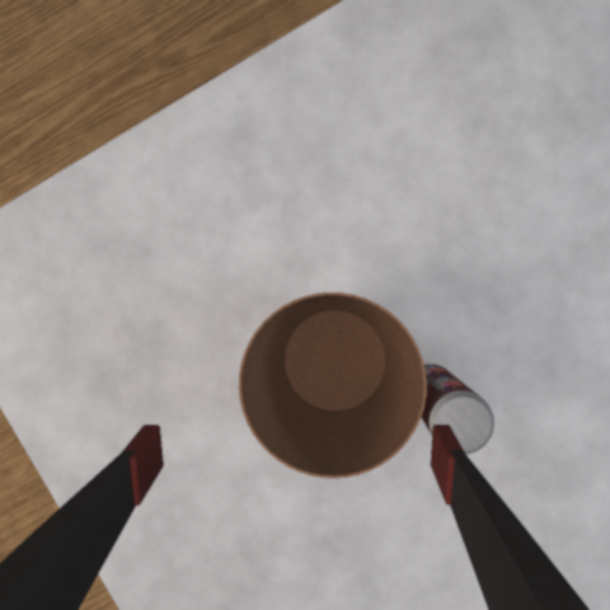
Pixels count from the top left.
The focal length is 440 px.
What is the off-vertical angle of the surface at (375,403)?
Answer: 17 deg
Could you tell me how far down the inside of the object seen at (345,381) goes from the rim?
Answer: 12.4 cm
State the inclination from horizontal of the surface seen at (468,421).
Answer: 0 deg
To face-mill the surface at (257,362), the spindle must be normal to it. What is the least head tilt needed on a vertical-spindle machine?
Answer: 84 deg
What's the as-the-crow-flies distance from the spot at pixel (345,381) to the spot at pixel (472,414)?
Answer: 16.7 cm
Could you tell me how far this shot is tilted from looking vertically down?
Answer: 6 deg
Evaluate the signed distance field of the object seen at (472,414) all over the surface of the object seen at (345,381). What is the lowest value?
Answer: 0.6 cm
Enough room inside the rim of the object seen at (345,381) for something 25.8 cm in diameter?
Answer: no
